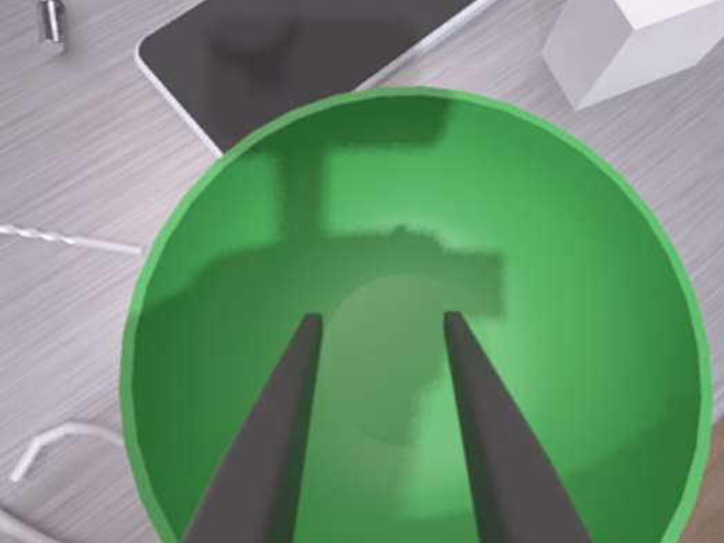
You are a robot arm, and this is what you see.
The gripper's remaining advance to be level with the phone is 14 cm.
Looking down the gripper's axis, the fingertips are behind the bolt by 14 cm.
Measured from the fingertips in the gripper frame, the block lies 9 cm to the right, 6 cm up and 10 cm forward.
In the wrist view, the vertical jog that puts the tool tip in line with the bolt is 6 cm up.
To face the phone head-on, the hand should translate 2 cm to the left and 6 cm up.
From where the picture was taken, the bowl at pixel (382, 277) is about 18 cm away.
To bring the jaws onto the spot at pixel (647, 33) vertically in the wrist view, the gripper should travel 5 cm up.
Ignoring sideways offset, the drill bit is ahead of the fingertips along the approach axis by 8 cm.
